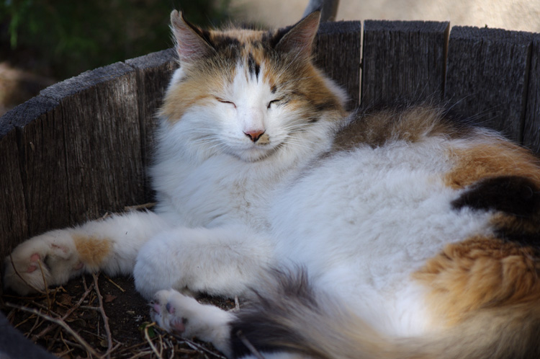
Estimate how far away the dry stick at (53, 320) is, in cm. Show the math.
Endpoints: (8, 303), (102, 358)
True size ≈ 7.7 cm
Size in the image = sqrt((102 - 8)^2 + (358 - 303)^2) = 109 px
Focal length ≈ 1490 px
Depth = focal length * true size / size in the image = 1490 * 7.7 / 109 = 105.3 cm
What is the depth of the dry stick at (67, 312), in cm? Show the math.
Endpoints: (34, 341), (94, 286)
True size ≈ 6.1 cm
Size in the image = sqrt((94 - 34)^2 + (341 - 286)^2) = 81 px
Depth = focal length * true size / size in the image = 1490 * 6.1 / 81 = 112.2 cm
